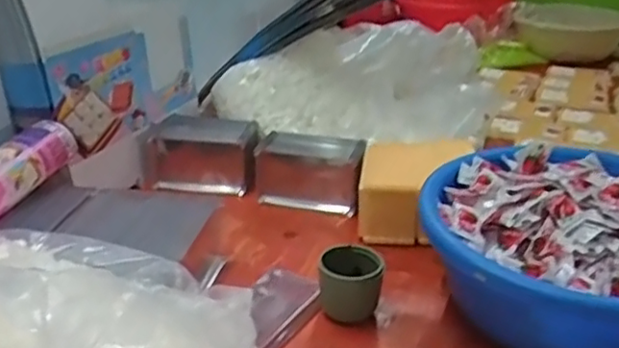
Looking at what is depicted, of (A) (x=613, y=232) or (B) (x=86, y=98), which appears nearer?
(A) (x=613, y=232)

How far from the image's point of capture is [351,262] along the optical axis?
2.262 feet

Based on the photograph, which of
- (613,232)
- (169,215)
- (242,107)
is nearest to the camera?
(613,232)

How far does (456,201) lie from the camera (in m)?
0.697

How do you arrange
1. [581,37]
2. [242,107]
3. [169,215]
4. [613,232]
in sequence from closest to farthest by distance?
1. [613,232]
2. [169,215]
3. [242,107]
4. [581,37]

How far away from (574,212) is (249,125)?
49.3 centimetres

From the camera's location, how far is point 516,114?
117.6 cm

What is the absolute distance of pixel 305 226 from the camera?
2.811 ft

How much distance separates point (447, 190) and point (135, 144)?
1.492ft

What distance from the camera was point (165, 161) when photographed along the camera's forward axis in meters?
0.985

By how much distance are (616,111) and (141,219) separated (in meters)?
0.935

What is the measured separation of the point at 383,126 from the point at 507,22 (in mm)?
619

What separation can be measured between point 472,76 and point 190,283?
992mm

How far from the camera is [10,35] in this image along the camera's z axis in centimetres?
77.0

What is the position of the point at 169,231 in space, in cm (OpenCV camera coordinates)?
(-16.4, 6.7, 76.6)

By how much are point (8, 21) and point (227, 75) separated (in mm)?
413

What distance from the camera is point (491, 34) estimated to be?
5.182 feet

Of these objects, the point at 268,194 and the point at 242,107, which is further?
the point at 242,107

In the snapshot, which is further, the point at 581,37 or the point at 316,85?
the point at 581,37

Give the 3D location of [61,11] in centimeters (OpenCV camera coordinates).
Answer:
(-34.3, -22.5, 90.3)

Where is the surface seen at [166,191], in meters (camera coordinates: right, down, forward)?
(-0.204, 0.025, 0.933)

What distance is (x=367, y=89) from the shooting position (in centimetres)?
113.4

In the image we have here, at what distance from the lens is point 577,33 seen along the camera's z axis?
57.29 inches
